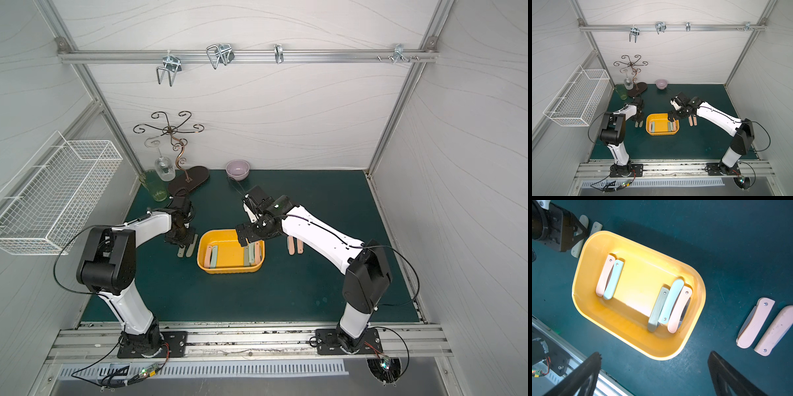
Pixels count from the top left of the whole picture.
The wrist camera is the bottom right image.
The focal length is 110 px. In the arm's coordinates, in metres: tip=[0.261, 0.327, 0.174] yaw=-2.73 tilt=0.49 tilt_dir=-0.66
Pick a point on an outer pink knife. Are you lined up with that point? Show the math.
Outer pink knife: pixel (754, 324)
Going straight down, the gripper lands at: (667, 319)
Gap right in the image ≈ 0.162 m
Gap up in the image ≈ -0.002 m
Image right, in the arm's axes = (cos(yaw), sin(yaw)) = (cos(-2.73), sin(-2.73)) = (-0.916, -0.400)
Image up, in the arm's axes = (-sin(yaw), cos(yaw)) = (0.400, -0.916)
Move = gap right * image right + gap up * image up = 0.162 * (-0.916, -0.400) + (-0.002) * (0.400, -0.916) = (-0.149, -0.063) m
Target = tip + move = (0.261, 0.327) + (-0.149, -0.063) = (0.112, 0.264) m
Distance to move = sqrt((-0.149)^2 + (-0.063)^2) = 0.162 m
Lined up (within 0.02 m)? 0.162 >= 0.02, so no
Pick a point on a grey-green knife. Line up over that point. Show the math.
Grey-green knife: pixel (657, 310)
Going straight down, the gripper lands at: (667, 319)
Gap right in the image ≈ -0.023 m
Gap up in the image ≈ 0.017 m
Image right, in the arm's axes = (cos(yaw), sin(yaw)) = (cos(-2.73), sin(-2.73)) = (-0.916, -0.400)
Image up, in the arm's axes = (-sin(yaw), cos(yaw)) = (0.400, -0.916)
Move = gap right * image right + gap up * image up = -0.023 * (-0.916, -0.400) + 0.017 * (0.400, -0.916) = (0.028, -0.006) m
Target = tip + move = (0.261, 0.327) + (0.028, -0.006) = (0.289, 0.321) m
Distance to move = sqrt(0.028^2 + (-0.006)^2) = 0.029 m
Lined up before the move (within 0.02 m)? 0.029 >= 0.02, so no
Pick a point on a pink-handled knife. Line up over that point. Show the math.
Pink-handled knife: pixel (604, 278)
Going straight down, the gripper lands at: (667, 319)
Gap right in the image ≈ -0.154 m
Gap up in the image ≈ 0.087 m
Image right, in the arm's axes = (cos(yaw), sin(yaw)) = (cos(-2.73), sin(-2.73)) = (-0.916, -0.400)
Image up, in the arm's axes = (-sin(yaw), cos(yaw)) = (0.400, -0.916)
Move = gap right * image right + gap up * image up = -0.154 * (-0.916, -0.400) + 0.087 * (0.400, -0.916) = (0.176, -0.018) m
Target = tip + move = (0.261, 0.327) + (0.176, -0.018) = (0.437, 0.309) m
Distance to move = sqrt(0.176^2 + (-0.018)^2) = 0.177 m
Lined up before the move (within 0.02 m)? 0.177 >= 0.02, so no
